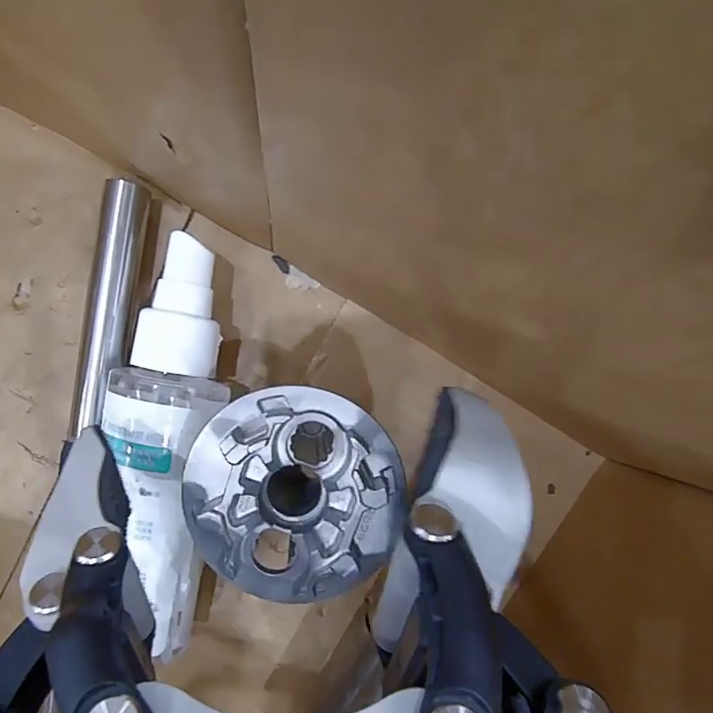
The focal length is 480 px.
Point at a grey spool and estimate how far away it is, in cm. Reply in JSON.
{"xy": [293, 495], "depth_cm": 11.0}
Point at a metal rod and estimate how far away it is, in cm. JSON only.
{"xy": [125, 207], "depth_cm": 15.6}
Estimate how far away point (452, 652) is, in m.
0.068
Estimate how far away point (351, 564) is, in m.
0.110
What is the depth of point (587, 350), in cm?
8.8
